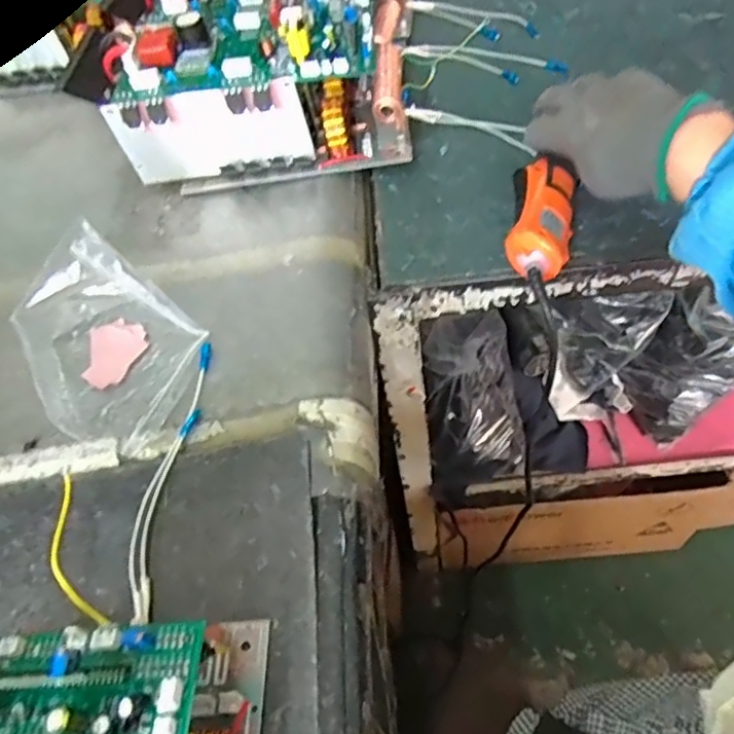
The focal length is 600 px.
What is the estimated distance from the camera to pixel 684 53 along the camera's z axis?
26.27 inches

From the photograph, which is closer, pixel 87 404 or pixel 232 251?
pixel 87 404

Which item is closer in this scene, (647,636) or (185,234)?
(185,234)

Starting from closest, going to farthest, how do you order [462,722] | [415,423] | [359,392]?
[359,392]
[415,423]
[462,722]

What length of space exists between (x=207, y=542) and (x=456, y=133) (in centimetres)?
46.2

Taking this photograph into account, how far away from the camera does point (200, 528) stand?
394 millimetres

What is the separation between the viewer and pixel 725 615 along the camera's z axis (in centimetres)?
99.9

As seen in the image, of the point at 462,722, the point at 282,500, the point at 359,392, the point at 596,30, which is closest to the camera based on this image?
the point at 282,500

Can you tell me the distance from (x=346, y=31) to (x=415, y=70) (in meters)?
0.21

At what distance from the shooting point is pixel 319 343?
1.508ft

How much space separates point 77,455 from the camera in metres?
0.44

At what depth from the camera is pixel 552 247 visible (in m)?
0.45

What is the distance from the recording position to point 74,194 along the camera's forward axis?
640mm

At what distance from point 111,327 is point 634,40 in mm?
671

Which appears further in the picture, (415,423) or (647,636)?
(647,636)

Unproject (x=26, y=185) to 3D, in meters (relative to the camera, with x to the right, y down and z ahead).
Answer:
(-0.360, -0.193, 0.668)

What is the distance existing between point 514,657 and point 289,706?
2.588ft

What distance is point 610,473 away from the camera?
2.613 ft

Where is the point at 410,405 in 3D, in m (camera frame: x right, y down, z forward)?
(0.047, 0.040, 0.617)

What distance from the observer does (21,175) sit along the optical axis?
686 millimetres

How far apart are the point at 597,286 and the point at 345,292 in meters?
0.21

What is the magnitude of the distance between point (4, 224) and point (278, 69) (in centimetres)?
31.5

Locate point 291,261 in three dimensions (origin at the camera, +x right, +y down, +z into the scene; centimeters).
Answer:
(-6.3, -8.9, 51.5)
